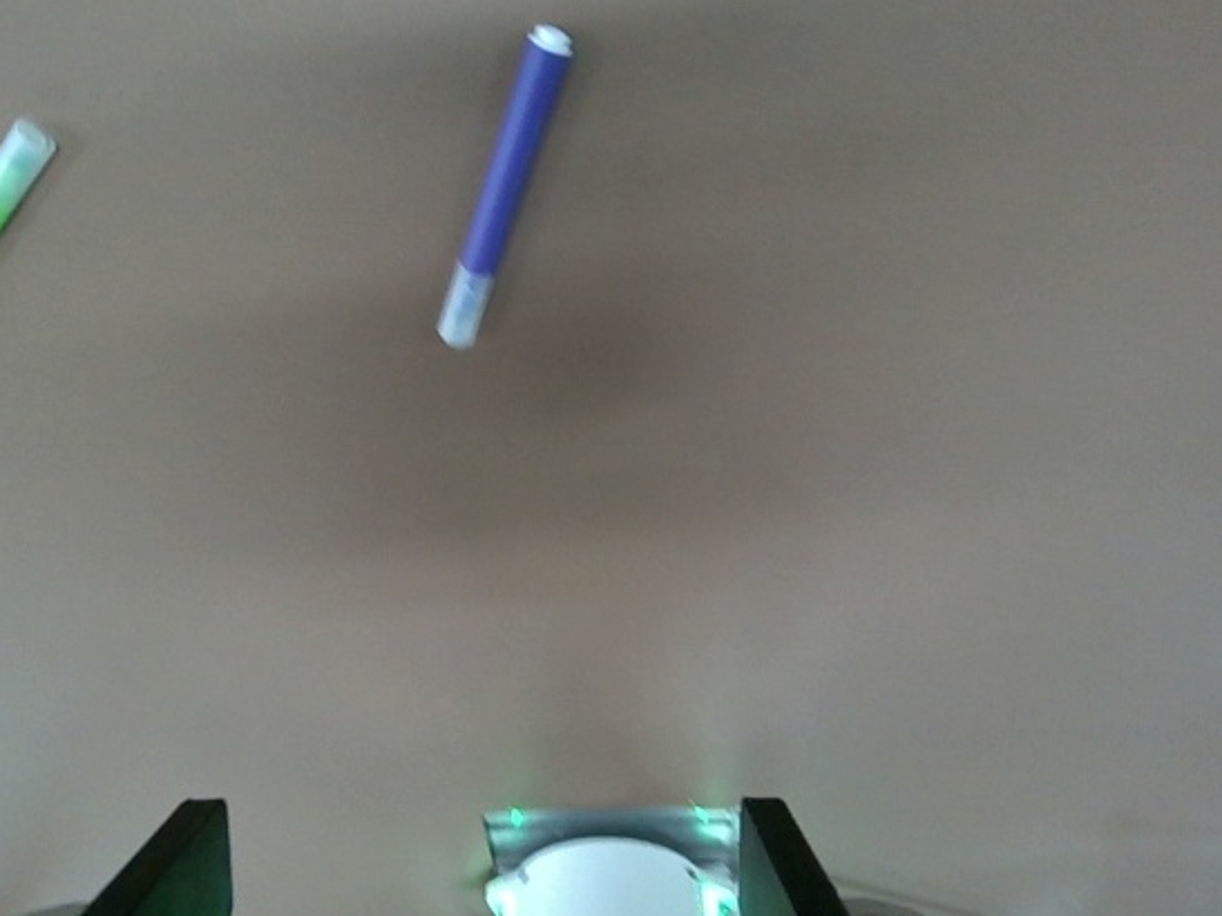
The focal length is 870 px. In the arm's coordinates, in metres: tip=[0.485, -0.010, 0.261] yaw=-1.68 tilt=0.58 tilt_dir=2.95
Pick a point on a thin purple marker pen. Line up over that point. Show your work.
Thin purple marker pen: at (550, 50)
Going straight down, the gripper lands at: (545, 257)
Gap right in the image ≈ 0.004 m
Gap up in the image ≈ 0.082 m
Image right, in the arm's axes = (cos(yaw), sin(yaw)) = (cos(-1.68), sin(-1.68)) = (-0.109, -0.994)
Image up, in the arm's axes = (-sin(yaw), cos(yaw)) = (0.994, -0.109)
Move = gap right × image right + gap up × image up = 0.004 × (-0.109, -0.994) + 0.082 × (0.994, -0.109) = (0.081, -0.013) m
Target = tip + move = (0.485, -0.010) + (0.081, -0.013) = (0.566, -0.023) m
Distance to move = √(0.081² + (-0.013)²) = 0.082 m
Lined up already (within 0.02 m)? 0.082 ≥ 0.02, so no
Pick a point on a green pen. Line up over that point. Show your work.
Green pen: at (25, 150)
Going straight down, the gripper lands at: (545, 257)
Gap right in the image ≈ -0.209 m
Gap up in the image ≈ 0.047 m
Image right, in the arm's axes = (cos(yaw), sin(yaw)) = (cos(-1.68), sin(-1.68)) = (-0.109, -0.994)
Image up, in the arm's axes = (-sin(yaw), cos(yaw)) = (0.994, -0.109)
Move = gap right × image right + gap up × image up = -0.209 × (-0.109, -0.994) + 0.047 × (0.994, -0.109) = (0.069, 0.203) m
Target = tip + move = (0.485, -0.010) + (0.069, 0.203) = (0.554, 0.193) m
Distance to move = √(0.069² + 0.203²) = 0.214 m
Lined up already (within 0.02 m)? 0.214 ≥ 0.02, so no
